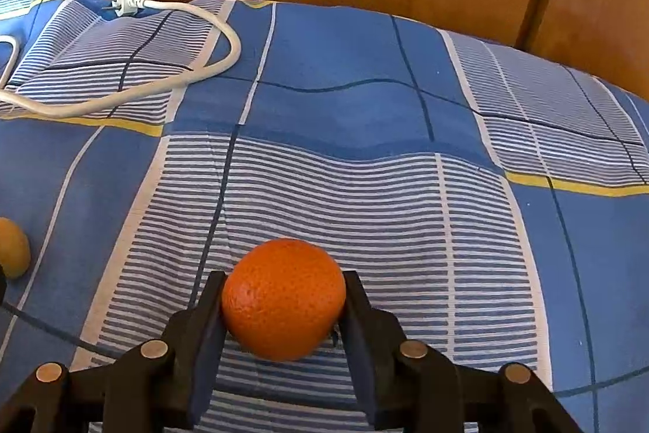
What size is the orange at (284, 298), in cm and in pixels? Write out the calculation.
True size ≈ 3.2 cm
Endpoints: (235, 267), (330, 328)
Apparent size = √((330 - 235)² + (328 - 267)²) = 113 px
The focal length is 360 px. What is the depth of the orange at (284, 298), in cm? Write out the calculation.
Depth = focal length · true size / apparent size = 360 · 3.2 / 113 = 10.2 cm
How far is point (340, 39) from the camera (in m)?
0.221
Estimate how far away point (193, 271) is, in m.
0.130
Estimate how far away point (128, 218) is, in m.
0.142
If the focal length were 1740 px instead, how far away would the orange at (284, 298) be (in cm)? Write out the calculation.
Depth = focal length · true size / apparent size = 1740 · 3.2 / 113 = 49.3 cm
